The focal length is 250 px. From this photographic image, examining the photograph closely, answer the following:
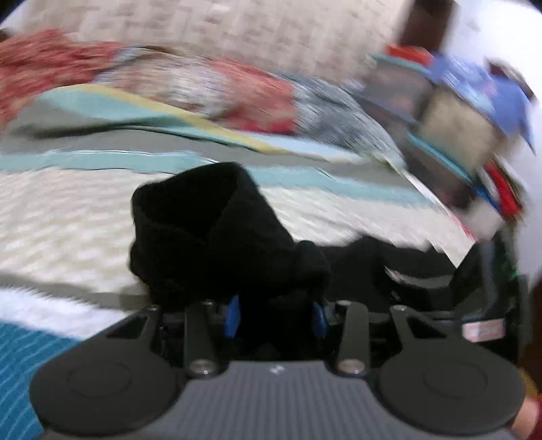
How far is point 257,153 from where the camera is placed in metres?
0.63

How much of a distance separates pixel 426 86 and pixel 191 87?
109.7 centimetres

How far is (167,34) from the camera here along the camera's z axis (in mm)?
879

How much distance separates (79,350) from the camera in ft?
0.17

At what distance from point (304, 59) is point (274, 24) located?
292 millimetres

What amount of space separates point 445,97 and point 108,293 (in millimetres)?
1251

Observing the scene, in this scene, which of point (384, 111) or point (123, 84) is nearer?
point (123, 84)

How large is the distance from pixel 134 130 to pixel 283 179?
0.40 m

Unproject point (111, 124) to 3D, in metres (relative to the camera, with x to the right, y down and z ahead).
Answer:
(-0.425, -0.276, 0.500)

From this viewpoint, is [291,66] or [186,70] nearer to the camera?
[186,70]

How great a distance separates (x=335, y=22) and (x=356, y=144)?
0.93 metres

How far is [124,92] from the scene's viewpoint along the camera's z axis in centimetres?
52.0

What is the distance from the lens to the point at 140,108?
53.3cm

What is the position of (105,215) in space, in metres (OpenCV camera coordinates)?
(-0.238, -0.023, 0.289)

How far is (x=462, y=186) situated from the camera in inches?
31.62

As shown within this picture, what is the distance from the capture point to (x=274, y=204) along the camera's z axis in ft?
1.50

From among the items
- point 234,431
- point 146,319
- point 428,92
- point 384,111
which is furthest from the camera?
point 384,111

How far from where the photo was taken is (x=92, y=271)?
0.720ft

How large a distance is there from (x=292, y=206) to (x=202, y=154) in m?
0.25

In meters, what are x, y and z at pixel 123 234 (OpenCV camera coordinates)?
(-0.197, 0.003, 0.280)

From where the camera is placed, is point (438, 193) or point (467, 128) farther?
point (438, 193)

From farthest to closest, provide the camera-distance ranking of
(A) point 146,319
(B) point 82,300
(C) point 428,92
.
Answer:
(C) point 428,92 > (B) point 82,300 > (A) point 146,319

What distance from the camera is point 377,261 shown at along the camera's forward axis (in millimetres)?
367
